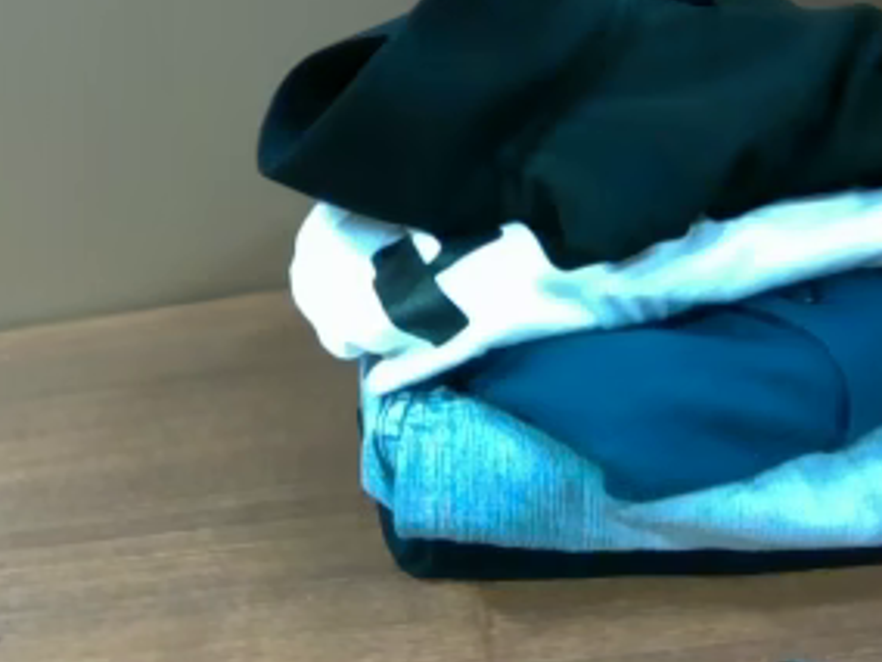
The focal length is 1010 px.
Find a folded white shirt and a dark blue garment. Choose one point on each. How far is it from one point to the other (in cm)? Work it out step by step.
Folded white shirt: pixel (650, 265), depth ≈ 33.6 cm
Dark blue garment: pixel (774, 374), depth ≈ 32.0 cm
Gap across the image ≈ 4.9 cm
Depth gap = 33.6 - 32.0 = 1.6 cm
Distance = sqrt(gap across the image^2 + depth gap^2) = sqrt(4.9^2 + 1.6^2) = 5.2 cm
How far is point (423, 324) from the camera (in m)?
0.351
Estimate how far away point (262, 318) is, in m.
0.597
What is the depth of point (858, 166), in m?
0.332
